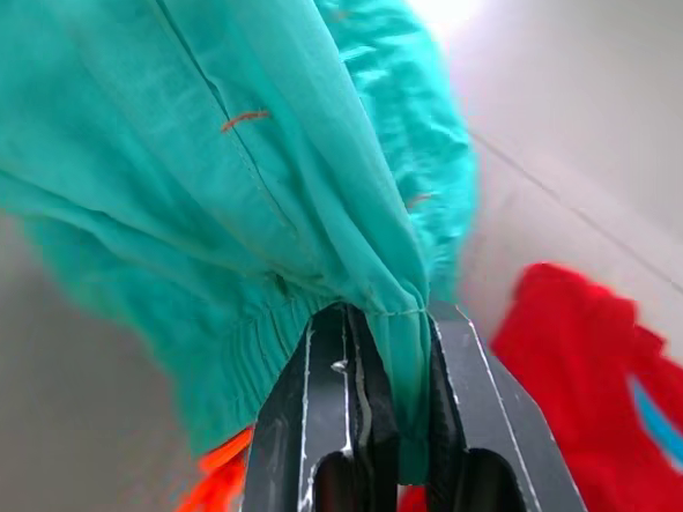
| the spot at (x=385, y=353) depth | 7 cm |
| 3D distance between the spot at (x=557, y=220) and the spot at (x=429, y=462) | 16 cm |
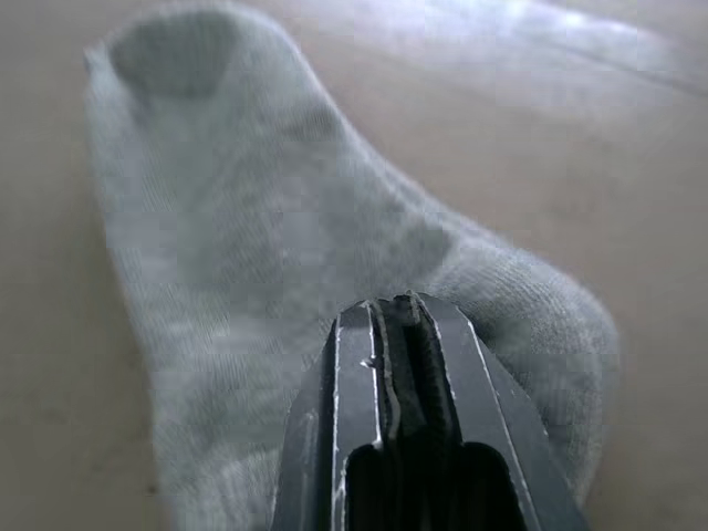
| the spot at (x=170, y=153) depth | 14 cm |
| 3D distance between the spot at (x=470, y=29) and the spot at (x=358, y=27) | 5 cm |
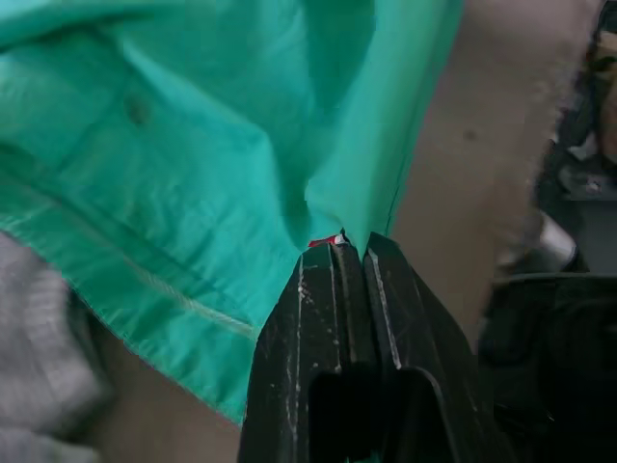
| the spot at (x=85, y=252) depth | 14 cm |
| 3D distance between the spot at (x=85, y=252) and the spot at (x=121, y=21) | 11 cm |
